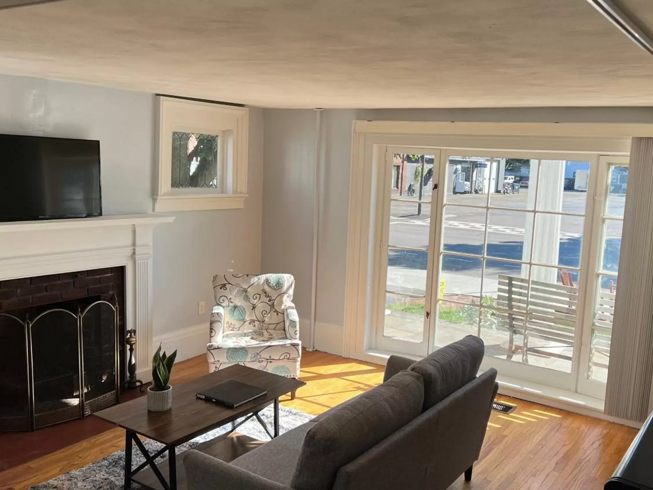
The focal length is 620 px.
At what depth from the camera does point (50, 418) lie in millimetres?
4039

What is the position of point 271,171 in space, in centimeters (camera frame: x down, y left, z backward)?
(-68, 51, -580)

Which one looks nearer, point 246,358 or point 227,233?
point 246,358

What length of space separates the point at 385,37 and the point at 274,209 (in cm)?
399

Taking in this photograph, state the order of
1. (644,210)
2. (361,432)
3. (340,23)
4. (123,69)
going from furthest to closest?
(644,210)
(123,69)
(361,432)
(340,23)

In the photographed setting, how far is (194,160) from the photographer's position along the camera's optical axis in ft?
17.4

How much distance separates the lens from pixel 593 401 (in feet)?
14.6

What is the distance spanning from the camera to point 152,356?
4.86 meters

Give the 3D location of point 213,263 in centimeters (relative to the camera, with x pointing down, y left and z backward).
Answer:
(16, 98, -550)

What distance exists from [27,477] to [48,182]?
5.75ft

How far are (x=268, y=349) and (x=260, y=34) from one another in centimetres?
289

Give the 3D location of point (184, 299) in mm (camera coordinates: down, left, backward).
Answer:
(453, 1187, -5280)

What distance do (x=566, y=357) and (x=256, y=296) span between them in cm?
242

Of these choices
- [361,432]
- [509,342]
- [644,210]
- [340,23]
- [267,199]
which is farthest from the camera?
[267,199]

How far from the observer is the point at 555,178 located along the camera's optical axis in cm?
447

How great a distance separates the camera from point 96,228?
4.32 m

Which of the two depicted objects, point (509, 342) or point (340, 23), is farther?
point (509, 342)

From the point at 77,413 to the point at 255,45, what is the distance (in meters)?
2.99

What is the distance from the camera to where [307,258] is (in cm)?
568

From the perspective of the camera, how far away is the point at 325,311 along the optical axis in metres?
5.66

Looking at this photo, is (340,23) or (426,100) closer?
(340,23)

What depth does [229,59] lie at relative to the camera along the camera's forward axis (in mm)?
2592

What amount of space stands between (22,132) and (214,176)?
1.79m
